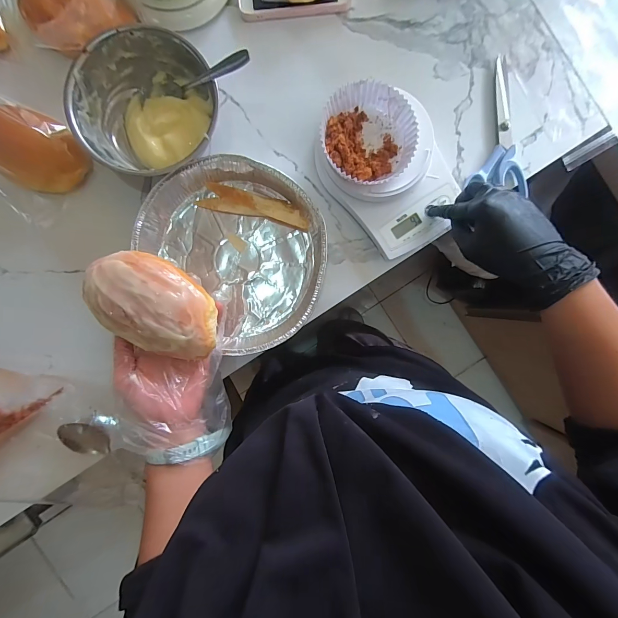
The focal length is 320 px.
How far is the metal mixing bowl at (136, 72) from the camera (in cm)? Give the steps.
Edges: (63, 99), (218, 99)
Actual size ≈ 18.0 cm
Size in pixels = 218 - 63 = 155 px
Distance from the camera = focal length × actual size / size in pixels = 320 × 18.0 / 155 = 37.2 cm
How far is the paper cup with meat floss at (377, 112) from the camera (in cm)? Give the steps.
Edges: (369, 80), (369, 186)
Actual size ≈ 11.6 cm
Size in pixels = 186 - 80 = 106 px
Distance from the camera = focal length × actual size / size in pixels = 320 × 11.6 / 106 = 35.0 cm
